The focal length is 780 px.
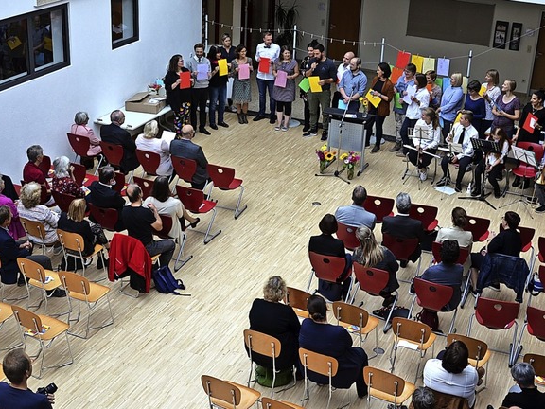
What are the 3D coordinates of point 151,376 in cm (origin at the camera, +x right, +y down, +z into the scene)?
(-125, 179, 810)

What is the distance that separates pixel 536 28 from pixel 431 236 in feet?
32.9

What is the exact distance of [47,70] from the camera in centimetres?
1211

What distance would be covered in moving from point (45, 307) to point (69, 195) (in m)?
1.79

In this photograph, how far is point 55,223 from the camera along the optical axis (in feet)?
31.3

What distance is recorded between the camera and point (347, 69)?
1405 cm

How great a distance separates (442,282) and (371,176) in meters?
5.06

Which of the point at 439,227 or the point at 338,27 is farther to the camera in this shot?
the point at 338,27

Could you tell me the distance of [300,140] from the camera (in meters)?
14.8

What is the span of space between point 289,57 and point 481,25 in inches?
252

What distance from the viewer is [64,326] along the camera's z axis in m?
8.01

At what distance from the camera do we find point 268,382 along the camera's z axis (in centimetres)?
796

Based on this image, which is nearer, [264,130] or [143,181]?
[143,181]

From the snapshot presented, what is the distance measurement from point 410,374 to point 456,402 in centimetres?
145

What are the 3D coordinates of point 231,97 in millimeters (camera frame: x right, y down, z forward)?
(-833, -2174, 15796)

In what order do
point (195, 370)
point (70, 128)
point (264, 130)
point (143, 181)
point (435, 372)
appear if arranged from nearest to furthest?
1. point (435, 372)
2. point (195, 370)
3. point (143, 181)
4. point (70, 128)
5. point (264, 130)

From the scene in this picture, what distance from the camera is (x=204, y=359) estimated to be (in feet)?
27.6

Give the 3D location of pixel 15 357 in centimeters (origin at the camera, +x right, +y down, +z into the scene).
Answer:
(-199, 118, 602)

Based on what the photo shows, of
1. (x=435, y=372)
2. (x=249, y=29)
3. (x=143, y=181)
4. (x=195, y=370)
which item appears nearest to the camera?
(x=435, y=372)

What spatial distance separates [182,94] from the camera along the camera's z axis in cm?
1430

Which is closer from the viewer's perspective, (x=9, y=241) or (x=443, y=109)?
(x=9, y=241)

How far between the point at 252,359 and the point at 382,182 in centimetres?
617

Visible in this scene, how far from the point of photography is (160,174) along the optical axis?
11.9 meters
